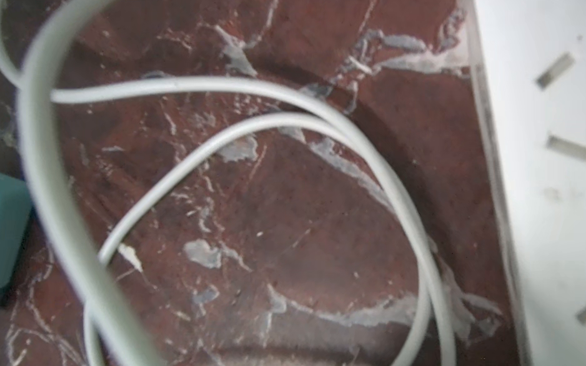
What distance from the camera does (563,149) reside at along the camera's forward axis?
68 millimetres

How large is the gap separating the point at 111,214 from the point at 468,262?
0.368 ft

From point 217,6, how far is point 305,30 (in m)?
0.030

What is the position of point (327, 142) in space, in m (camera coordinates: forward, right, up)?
(0.117, 0.010, 0.010)

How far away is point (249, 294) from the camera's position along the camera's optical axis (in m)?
0.127

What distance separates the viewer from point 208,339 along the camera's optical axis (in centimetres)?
13.2

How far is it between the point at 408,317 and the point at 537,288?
0.041m

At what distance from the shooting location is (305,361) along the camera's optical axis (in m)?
0.117

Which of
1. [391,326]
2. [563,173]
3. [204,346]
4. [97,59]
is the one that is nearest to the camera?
[563,173]

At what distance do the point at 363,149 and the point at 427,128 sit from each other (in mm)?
17

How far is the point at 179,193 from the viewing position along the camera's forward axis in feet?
0.458

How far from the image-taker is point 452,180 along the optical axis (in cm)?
10.1

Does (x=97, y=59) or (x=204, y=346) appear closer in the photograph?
(x=204, y=346)

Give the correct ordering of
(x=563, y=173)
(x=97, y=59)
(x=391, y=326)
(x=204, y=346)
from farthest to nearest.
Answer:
1. (x=97, y=59)
2. (x=204, y=346)
3. (x=391, y=326)
4. (x=563, y=173)

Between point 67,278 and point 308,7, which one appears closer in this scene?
point 308,7

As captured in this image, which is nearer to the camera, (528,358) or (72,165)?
(528,358)

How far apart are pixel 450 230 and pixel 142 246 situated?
0.313ft

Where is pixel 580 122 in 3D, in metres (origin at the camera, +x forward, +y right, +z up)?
(0.067, 0.052, 0.010)

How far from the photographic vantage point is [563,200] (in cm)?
6.8

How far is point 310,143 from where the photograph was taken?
4.71 inches

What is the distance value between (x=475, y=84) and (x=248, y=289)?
0.081 meters

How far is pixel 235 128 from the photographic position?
4.99 inches

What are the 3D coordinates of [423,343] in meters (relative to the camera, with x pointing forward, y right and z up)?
(0.103, 0.033, -0.038)
